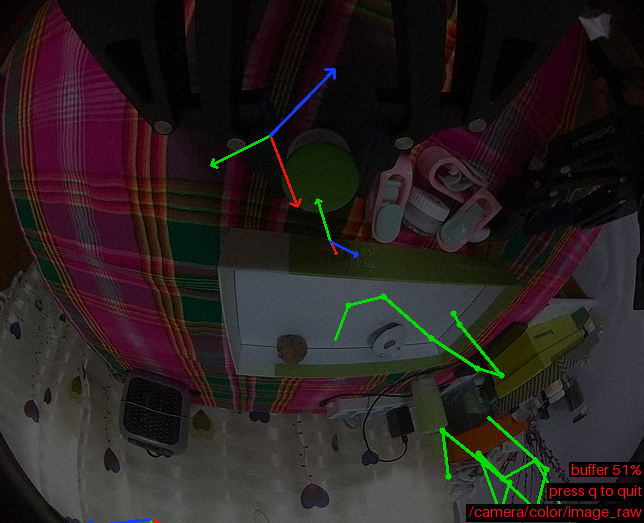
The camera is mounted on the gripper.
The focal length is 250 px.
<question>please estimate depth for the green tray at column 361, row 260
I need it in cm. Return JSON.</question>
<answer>{"answer_cm": 14.8}</answer>
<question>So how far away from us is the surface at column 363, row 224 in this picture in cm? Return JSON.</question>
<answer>{"answer_cm": 15.5}</answer>
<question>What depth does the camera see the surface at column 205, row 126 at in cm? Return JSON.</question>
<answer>{"answer_cm": 6.6}</answer>
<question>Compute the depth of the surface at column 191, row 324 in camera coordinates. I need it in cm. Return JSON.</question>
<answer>{"answer_cm": 20.7}</answer>
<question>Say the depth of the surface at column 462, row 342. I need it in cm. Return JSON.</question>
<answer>{"answer_cm": 23.5}</answer>
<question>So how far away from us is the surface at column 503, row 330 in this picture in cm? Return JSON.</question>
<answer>{"answer_cm": 31.6}</answer>
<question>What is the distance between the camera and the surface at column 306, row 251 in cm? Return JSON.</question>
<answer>{"answer_cm": 14.2}</answer>
